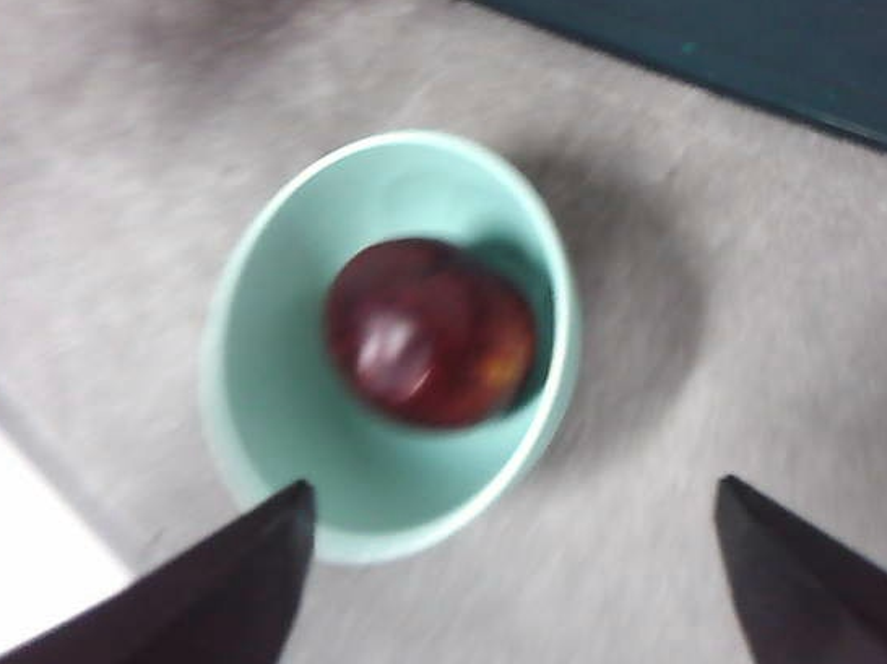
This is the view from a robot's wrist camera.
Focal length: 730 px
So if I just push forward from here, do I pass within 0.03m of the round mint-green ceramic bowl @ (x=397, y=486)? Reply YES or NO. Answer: NO
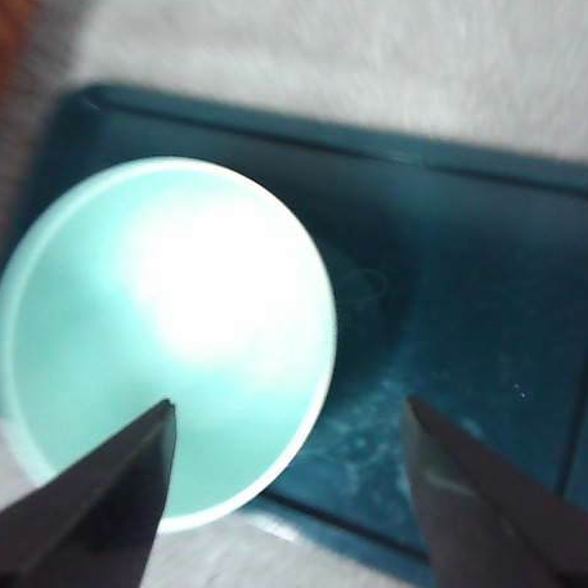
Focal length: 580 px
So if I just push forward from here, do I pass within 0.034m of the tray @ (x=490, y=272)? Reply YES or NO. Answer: NO
